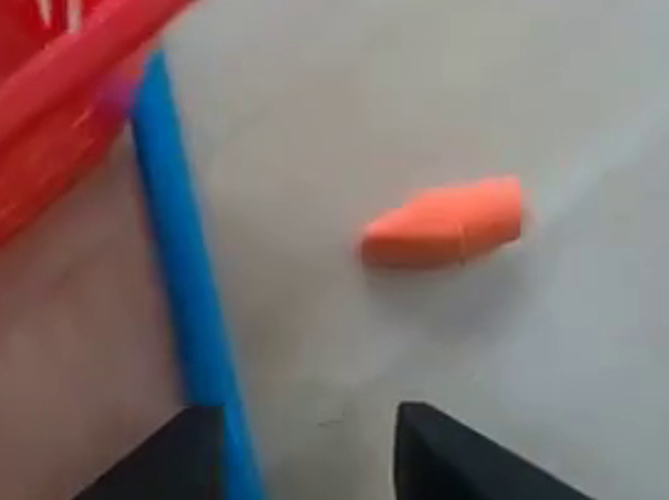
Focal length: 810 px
width of the probable crayon? Tell me briefly. Answer: Roughly 0.013 m.
What's the camera's distance to the blue pencil? Tell me briefly. Answer: 0.125 m.
What would a ruler say the probable crayon is, lengthwise? Tell me briefly. Answer: Roughly 0.027 m at its longest.
distance from camera to the probable crayon? Tell me briefly. Answer: I'd estimate 0.126 m.
